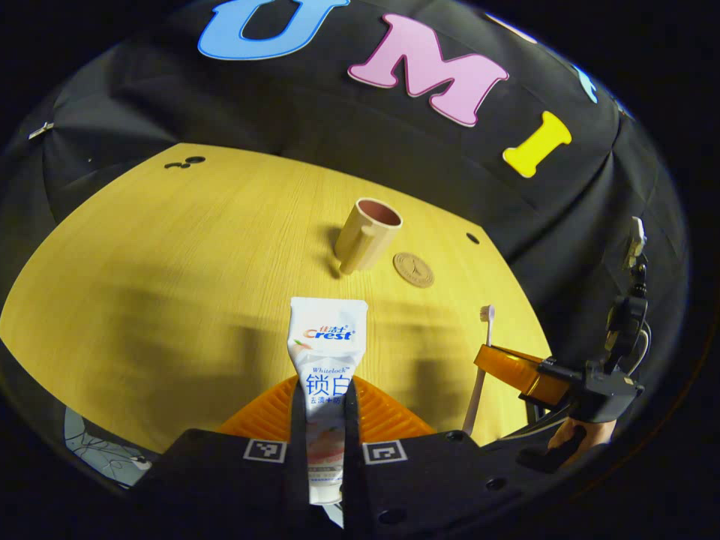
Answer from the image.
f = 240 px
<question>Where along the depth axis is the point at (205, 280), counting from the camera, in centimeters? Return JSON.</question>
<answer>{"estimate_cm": 25.2}</answer>
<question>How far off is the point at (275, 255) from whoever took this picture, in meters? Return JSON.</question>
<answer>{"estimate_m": 0.331}</answer>
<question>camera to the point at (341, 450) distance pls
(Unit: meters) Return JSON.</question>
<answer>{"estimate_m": 0.098}</answer>
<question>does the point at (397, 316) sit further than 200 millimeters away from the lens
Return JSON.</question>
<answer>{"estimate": true}</answer>
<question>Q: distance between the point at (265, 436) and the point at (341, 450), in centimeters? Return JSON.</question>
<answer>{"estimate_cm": 5.4}</answer>
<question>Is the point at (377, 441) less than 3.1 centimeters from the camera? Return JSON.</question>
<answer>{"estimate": false}</answer>
